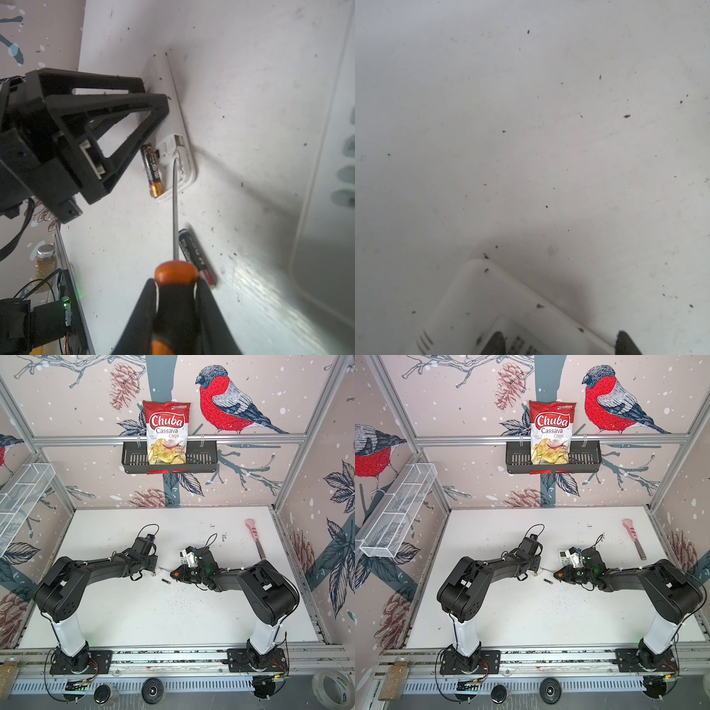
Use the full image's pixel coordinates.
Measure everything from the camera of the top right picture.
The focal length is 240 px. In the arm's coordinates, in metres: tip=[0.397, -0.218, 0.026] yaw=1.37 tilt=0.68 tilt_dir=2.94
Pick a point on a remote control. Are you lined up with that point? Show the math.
Remote control: at (457, 312)
Going straight down, the gripper lands at: (556, 340)
Gap right in the image ≈ -0.042 m
Gap up in the image ≈ 0.011 m
Image right, in the arm's axes = (cos(yaw), sin(yaw)) = (cos(1.37), sin(1.37)) = (0.199, 0.980)
Image up, in the arm's axes = (-sin(yaw), cos(yaw)) = (-0.980, 0.199)
Move = gap right × image right + gap up × image up = -0.042 × (0.199, 0.980) + 0.011 × (-0.980, 0.199) = (-0.019, -0.039) m
Goal = tip + move = (0.397, -0.218) + (-0.019, -0.039) = (0.378, -0.257) m
Distance to move = √((-0.019)² + (-0.039)²) = 0.043 m
Lined up (within 0.02 m)? 0.043 ≥ 0.02, so no
